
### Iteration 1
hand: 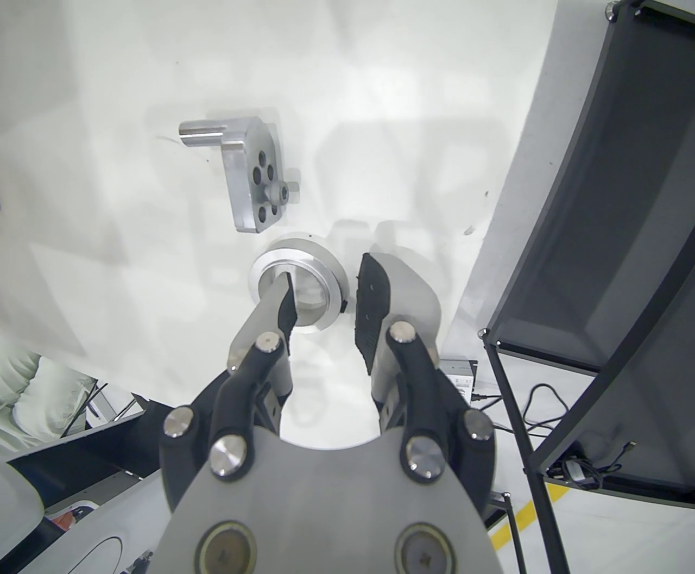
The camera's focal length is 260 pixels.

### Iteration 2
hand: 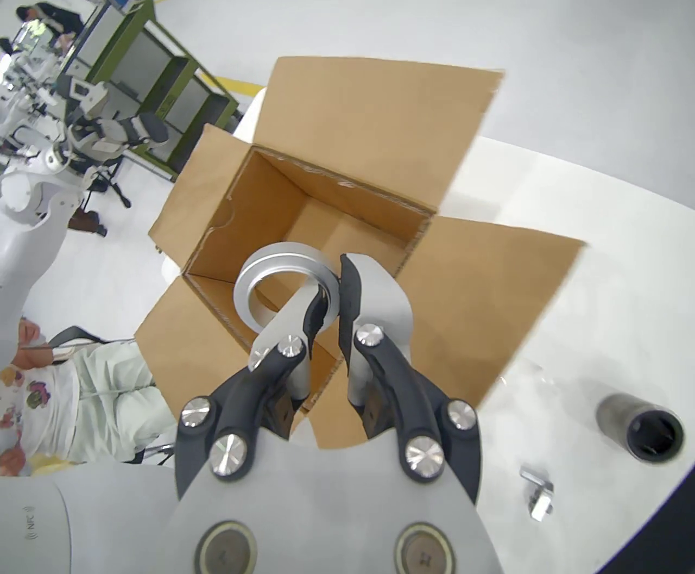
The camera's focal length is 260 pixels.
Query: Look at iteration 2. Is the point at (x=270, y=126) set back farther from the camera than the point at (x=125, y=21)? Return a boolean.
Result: False
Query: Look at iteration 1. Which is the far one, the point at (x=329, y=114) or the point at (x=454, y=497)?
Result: The point at (x=329, y=114).
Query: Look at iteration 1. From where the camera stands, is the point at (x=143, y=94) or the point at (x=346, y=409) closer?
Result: The point at (x=143, y=94).
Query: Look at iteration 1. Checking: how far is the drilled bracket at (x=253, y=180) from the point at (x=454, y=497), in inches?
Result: 4.5 in.
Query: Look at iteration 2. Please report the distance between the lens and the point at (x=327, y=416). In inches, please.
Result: 9.4 in.
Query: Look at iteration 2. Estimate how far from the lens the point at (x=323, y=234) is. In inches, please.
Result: 19.1 in.
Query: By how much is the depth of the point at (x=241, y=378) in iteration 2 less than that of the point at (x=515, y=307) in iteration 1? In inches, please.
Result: 24.0 in.
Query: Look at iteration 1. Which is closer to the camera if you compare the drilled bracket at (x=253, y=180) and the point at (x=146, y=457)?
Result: The drilled bracket at (x=253, y=180).
